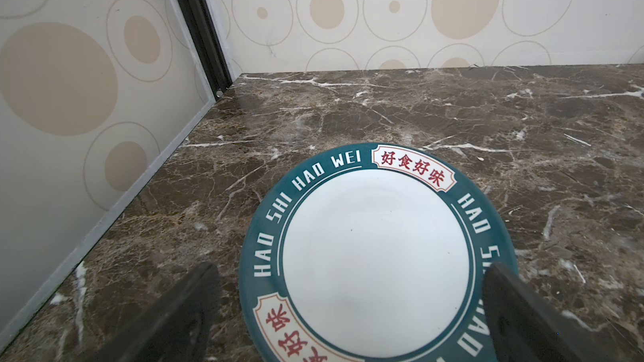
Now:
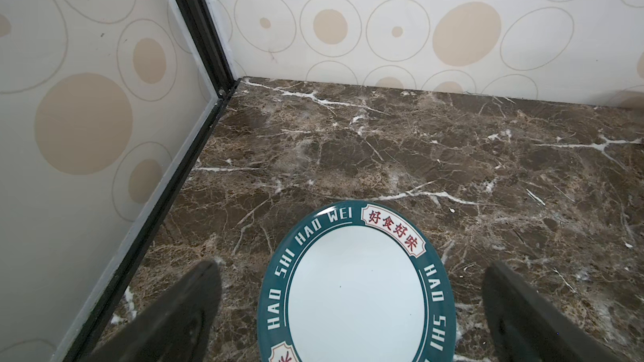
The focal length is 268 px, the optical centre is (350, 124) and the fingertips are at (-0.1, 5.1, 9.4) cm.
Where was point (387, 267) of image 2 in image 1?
[409, 205]
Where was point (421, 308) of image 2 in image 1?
[461, 244]
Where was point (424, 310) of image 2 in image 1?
[466, 245]
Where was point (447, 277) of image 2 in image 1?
[490, 205]
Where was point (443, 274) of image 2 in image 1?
[485, 202]
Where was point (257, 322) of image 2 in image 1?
[240, 273]
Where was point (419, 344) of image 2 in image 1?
[467, 283]
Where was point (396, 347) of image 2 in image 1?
[430, 287]
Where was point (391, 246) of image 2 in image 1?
[412, 184]
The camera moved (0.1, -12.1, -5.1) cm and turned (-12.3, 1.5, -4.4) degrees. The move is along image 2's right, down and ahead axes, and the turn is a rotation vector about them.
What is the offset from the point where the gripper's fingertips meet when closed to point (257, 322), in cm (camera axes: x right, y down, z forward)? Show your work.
Match in image 1: (240, 273)
Lens distortion: small
Corrected for the turn = (240, 273) rotated by (12.3, -1.5, 4.4) degrees = (233, 198)
Shift in y = 198 − 322 = -124 px
Pixels from centre = 198 − 124 = 74 px
Depth = (focal length × move down − pixels from centre × move ahead) ÷ shift = (268 × (-12.1) − 74 × (-5.1)) ÷ (-124) = (-3242.8 − (-377.4)) ÷ (-124) = -2865.4 ÷ (-124) = 23.1 cm
Right of the camera ≈ -8.1 cm
Down from the camera ≈ 15.9 cm
Offset = (right, down, depth) − fingertips = (-8.1, 15.9, 23.1) − (-0.1, 5.1, 9.4) = (-8.0, 10.8, 13.7) cm
Would closing now pinch that exact spot? no
